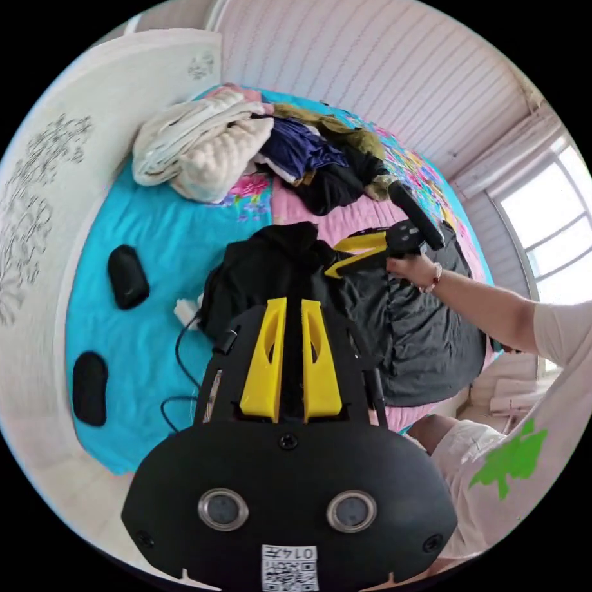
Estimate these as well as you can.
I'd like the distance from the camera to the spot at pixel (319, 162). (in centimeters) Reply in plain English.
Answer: From the lens, the spot at pixel (319, 162) is about 55.2 cm away.
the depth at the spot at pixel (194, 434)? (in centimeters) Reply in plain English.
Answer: Seen from the camera, the spot at pixel (194, 434) lies at a depth of 4.4 cm.
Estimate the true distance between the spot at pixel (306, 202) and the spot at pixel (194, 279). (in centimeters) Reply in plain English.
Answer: From the spot at pixel (306, 202) to the spot at pixel (194, 279) it is 42.6 cm.
